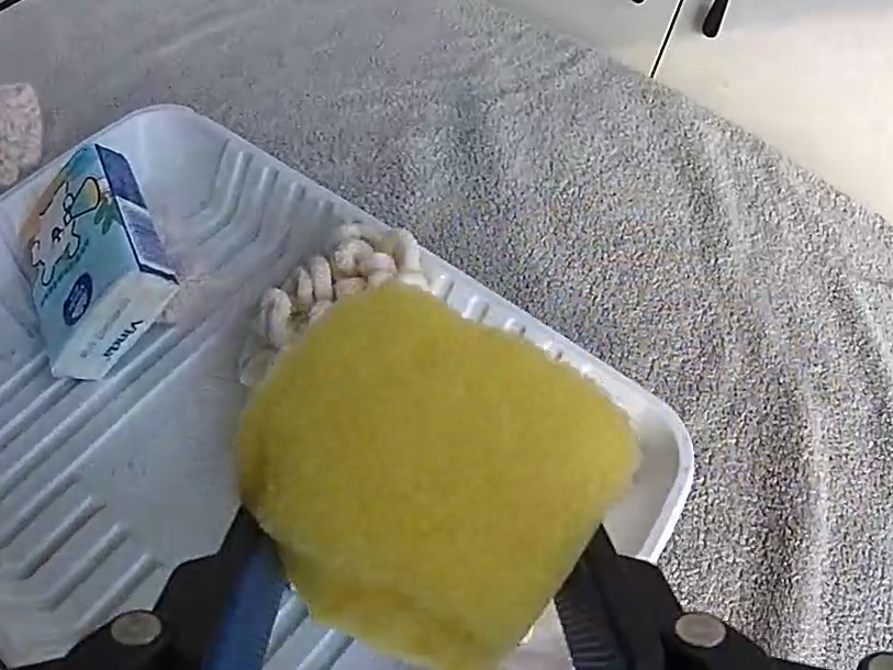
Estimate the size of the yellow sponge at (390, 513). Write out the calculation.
Physical size ≈ 5.9 cm
Opposite edges: (319, 620), (510, 334)
Size in pixels = √((510 - 319)² + (620 - 334)²) = 344 px
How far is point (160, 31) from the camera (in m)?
0.37
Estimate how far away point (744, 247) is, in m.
0.32
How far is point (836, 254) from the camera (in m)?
0.34
